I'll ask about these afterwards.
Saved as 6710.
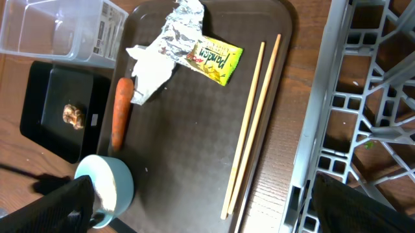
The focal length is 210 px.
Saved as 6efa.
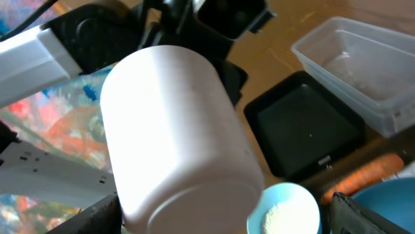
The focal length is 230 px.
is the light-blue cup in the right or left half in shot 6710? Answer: Left.
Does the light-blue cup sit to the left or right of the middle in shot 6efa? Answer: Right.
